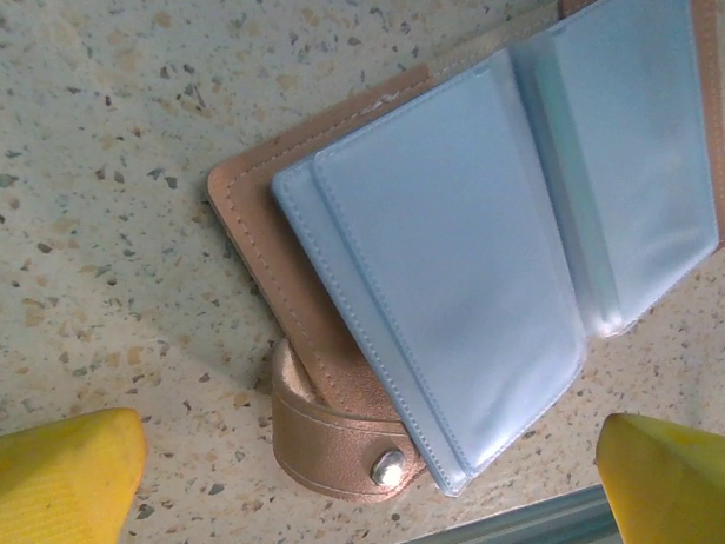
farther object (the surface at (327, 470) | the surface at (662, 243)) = the surface at (662, 243)
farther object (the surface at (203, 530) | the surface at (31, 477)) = the surface at (203, 530)
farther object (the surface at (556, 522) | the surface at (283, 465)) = the surface at (556, 522)
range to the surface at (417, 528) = 14.8 centimetres
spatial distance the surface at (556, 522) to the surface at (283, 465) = 13.3 centimetres
